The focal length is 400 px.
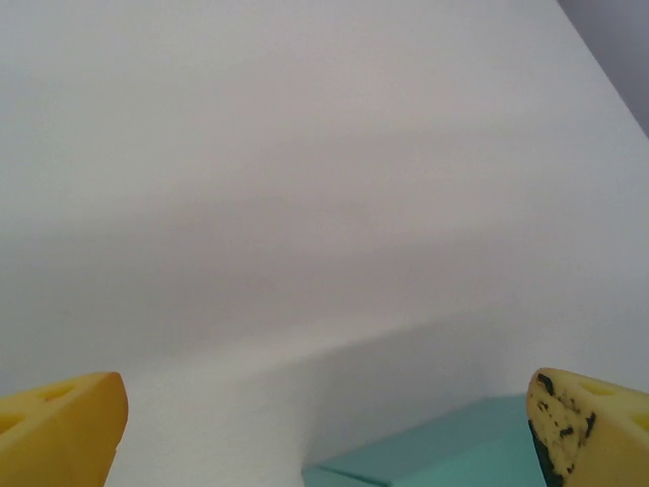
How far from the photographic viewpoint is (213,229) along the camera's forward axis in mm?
276

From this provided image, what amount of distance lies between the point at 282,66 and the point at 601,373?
388mm

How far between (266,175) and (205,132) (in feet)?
0.187

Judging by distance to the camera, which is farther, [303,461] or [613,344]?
[613,344]

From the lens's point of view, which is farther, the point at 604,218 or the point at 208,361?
the point at 604,218

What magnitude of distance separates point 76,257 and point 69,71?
14.6 centimetres

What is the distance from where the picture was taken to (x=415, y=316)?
0.987 ft

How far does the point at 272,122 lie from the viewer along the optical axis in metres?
0.329

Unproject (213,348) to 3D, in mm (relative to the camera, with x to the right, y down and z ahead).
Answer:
(-67, 65, 246)

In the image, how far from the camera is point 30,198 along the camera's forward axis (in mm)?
246

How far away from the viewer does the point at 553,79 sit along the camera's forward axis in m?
0.498

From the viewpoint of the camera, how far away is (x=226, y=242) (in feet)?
0.904

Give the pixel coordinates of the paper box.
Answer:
(456, 450)

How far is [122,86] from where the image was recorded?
0.297m

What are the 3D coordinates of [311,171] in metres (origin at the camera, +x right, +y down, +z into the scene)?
(-0.007, -0.058, 0.322)

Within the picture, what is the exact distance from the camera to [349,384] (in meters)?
0.265

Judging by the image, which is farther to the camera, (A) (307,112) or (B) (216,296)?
(A) (307,112)

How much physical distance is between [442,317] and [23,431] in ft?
0.928
